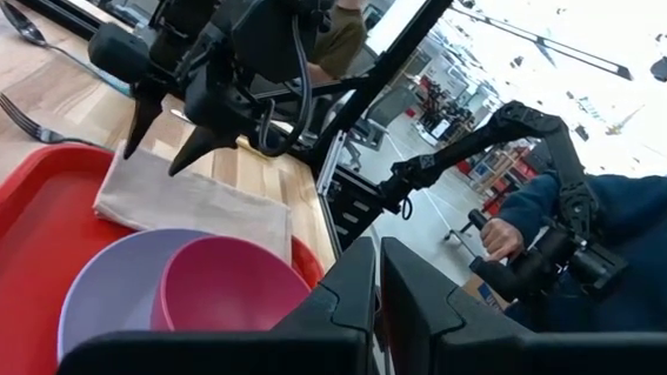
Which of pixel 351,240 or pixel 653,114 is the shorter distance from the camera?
Pixel 351,240 is closer.

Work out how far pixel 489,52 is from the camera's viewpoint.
Approximately 432.0 cm.

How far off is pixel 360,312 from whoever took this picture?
That's 6.5 cm.

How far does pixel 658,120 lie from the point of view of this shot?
It's roughly 337.0 cm from the lens.

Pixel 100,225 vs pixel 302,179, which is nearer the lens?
Pixel 100,225.

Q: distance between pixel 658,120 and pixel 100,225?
Looks like 443.7 cm.

